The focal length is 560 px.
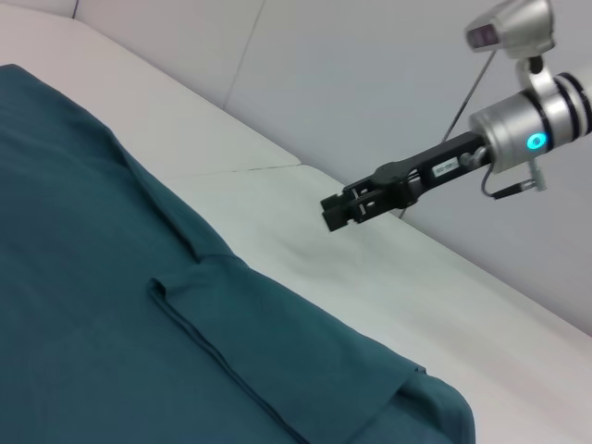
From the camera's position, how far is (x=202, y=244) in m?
0.53

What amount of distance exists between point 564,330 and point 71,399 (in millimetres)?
670

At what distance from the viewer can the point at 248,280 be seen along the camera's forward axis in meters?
0.50

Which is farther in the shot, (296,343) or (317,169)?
(317,169)

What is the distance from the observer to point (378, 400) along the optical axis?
1.407 feet

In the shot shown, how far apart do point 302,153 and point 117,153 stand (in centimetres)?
42.9

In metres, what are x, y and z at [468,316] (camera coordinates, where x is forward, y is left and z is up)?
(0.671, -0.211, -0.109)

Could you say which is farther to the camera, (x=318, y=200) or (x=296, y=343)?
(x=318, y=200)

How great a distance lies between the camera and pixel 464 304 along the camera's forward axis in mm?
699

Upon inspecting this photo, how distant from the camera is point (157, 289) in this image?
0.44 m

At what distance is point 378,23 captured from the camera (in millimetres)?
881

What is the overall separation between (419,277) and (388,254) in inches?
2.03

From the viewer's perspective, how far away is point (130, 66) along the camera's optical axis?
103.3 centimetres

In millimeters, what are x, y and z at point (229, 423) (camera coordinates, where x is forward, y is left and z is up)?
(351, 37, -123)

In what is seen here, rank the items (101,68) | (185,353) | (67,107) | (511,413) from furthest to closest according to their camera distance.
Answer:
(101,68) → (67,107) → (511,413) → (185,353)

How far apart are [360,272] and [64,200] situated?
32.6 centimetres

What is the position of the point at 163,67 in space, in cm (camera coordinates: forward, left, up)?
(110.4, 24.7, 30.9)

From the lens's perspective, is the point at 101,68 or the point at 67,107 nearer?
the point at 67,107

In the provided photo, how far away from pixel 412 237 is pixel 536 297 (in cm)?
19.9

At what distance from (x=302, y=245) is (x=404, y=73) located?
382 millimetres

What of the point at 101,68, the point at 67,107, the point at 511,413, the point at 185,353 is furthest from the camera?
the point at 101,68

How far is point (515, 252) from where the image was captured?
0.84 meters

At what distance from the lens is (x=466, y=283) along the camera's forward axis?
770 millimetres
